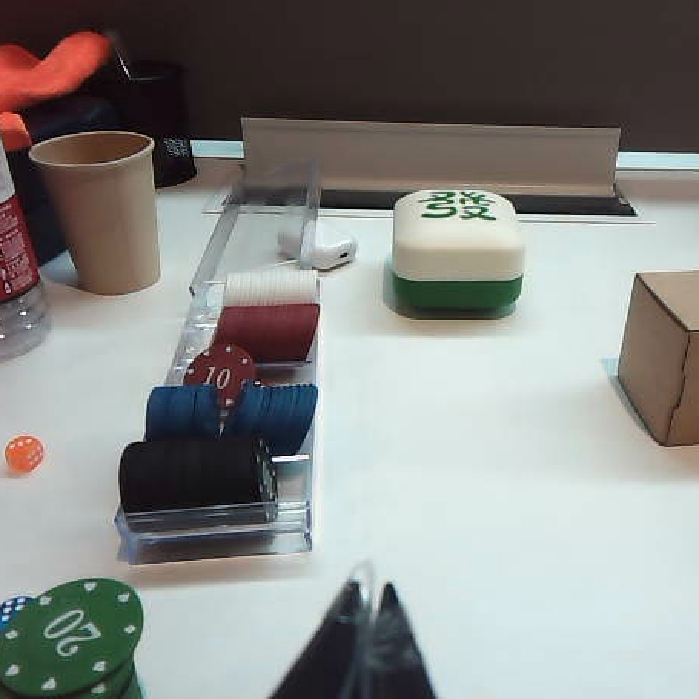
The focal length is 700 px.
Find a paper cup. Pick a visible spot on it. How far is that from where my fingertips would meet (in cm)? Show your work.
Where the fingertips would meet: at (367, 611), depth ≈ 9.5 cm
Paper cup: at (96, 172), depth ≈ 43.2 cm
Forward = object depth - fingertip depth = 43.2 - 9.5 = 33.7 cm
Right of the fingertips ≈ -20.0 cm
Down from the fingertips ≈ -13.6 cm
Straight-line distance = sqrt(forward^2 + right^2 + down^2) = sqrt(33.7^2 + (-20.0)^2 + (-13.6)^2) = 41.5 cm
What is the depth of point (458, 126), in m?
0.683
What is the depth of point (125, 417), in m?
0.367
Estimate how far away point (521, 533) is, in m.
0.303
